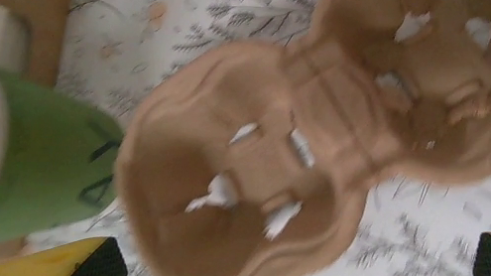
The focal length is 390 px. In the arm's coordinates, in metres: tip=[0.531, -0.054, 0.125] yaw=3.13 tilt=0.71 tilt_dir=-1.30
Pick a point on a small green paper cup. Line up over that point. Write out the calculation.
Small green paper cup: at (47, 148)
Going straight down, the gripper lands at: (336, 232)
Error right in the image ≈ -0.114 m
Error up in the image ≈ 0.036 m
Image right, in the arm's axes = (cos(yaw), sin(yaw)) = (cos(3.13), sin(3.13)) = (-1.000, 0.012)
Image up, in the arm's axes = (-sin(yaw), cos(yaw)) = (-0.012, -1.000)
Move = error right * image right + error up * image up = -0.114 * (-1.000, 0.012) + 0.036 * (-0.012, -1.000) = (0.114, -0.037) m
Goal = tip + move = (0.531, -0.054) + (0.114, -0.037) = (0.645, -0.091) m
Length of the move = sqrt(0.114^2 + (-0.037)^2) = 0.120 m
Lined up before the move (within 0.02 m)? 0.120 >= 0.02, so no
